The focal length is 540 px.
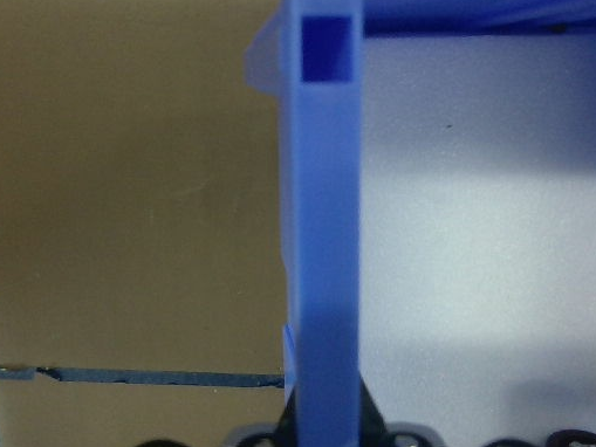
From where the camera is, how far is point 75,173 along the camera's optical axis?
11.76 inches

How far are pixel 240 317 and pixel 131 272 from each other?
6.9cm

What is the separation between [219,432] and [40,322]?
0.426 feet

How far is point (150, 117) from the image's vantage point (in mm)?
291

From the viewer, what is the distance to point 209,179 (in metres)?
0.301

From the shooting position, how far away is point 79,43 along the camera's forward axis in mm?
279

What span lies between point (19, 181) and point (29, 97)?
0.156 feet

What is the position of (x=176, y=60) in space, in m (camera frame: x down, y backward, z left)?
(-0.086, -0.283, 0.064)

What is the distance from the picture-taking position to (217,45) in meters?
0.281

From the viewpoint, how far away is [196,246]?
31.2cm

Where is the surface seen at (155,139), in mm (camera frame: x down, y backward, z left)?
(-46, -294, 78)

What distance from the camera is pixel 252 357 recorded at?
0.333 m

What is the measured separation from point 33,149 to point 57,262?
0.219 ft

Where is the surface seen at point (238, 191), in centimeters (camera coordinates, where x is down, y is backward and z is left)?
(-1.8, -30.4, 3.4)

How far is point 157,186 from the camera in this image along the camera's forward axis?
0.302 meters

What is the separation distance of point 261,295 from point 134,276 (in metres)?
0.075

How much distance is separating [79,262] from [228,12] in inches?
6.49

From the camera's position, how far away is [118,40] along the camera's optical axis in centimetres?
27.9
